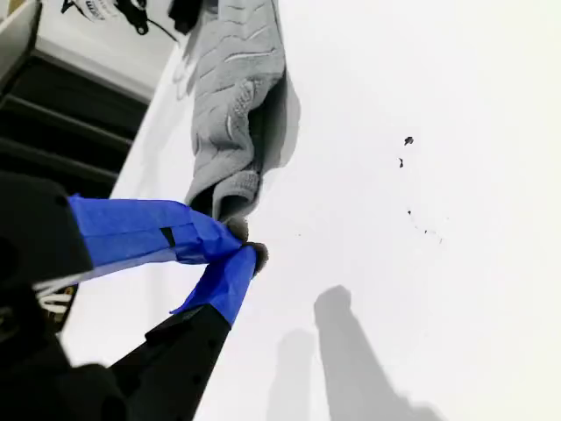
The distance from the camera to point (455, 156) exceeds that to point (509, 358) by 3.2 cm.
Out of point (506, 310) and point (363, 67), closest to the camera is point (506, 310).
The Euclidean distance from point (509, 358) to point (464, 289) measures 2.1 cm.
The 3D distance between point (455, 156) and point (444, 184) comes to 1.0 cm.
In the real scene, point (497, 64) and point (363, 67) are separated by 7.2 cm, point to point.
